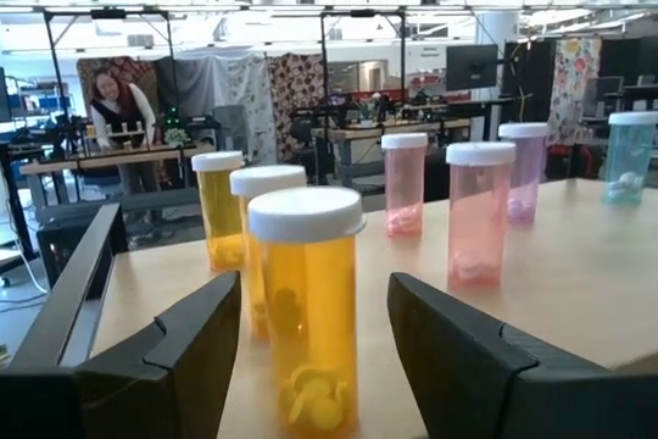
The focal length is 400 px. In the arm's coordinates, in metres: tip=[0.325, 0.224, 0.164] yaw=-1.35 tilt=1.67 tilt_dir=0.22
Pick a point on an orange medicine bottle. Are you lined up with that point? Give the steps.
Orange medicine bottle: at (306, 310)
Going straight down, the gripper lands at: (322, 291)
Error right in the picture ≈ -0.005 m
Error up in the picture ≈ -0.014 m
Picture right, in the arm's axes = (cos(yaw), sin(yaw)) = (cos(-1.35), sin(-1.35)) = (0.219, -0.976)
Picture up, in the arm's axes = (-sin(yaw), cos(yaw)) = (0.976, 0.219)
Move = error right × picture right + error up × picture up = -0.005 × (0.219, -0.976) + (-0.014) × (0.976, 0.219) = (-0.015, 0.002) m
New position = tip + move = (0.325, 0.224) + (-0.015, 0.002) = (0.310, 0.226) m
Distance to move = √((-0.015)² + 0.002²) = 0.015 m
Lined up (within 0.02 m)? 0.015 < 0.02, so yes
